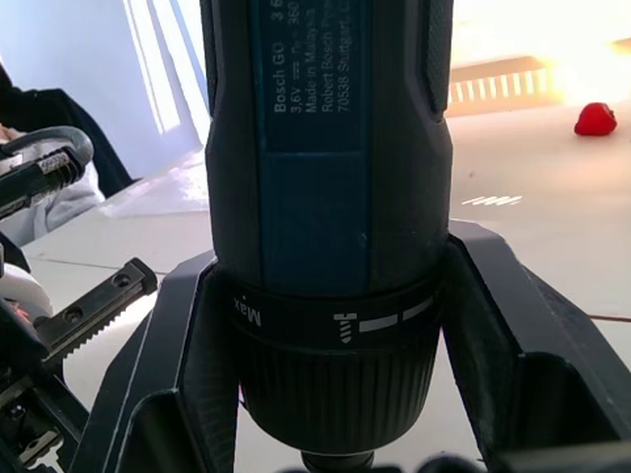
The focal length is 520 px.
3D distance between the point at (x=409, y=322) and the point at (x=484, y=359) - 13mm
lens-to-point at (x=484, y=359) distance - 68mm
dist the point at (x=263, y=67) to the point at (x=444, y=201) - 31mm
depth reading for the point at (x=343, y=294) - 72mm
3D distance between the point at (x=343, y=294) and the point at (x=337, y=13) - 36mm
depth of the point at (x=337, y=13) - 60mm
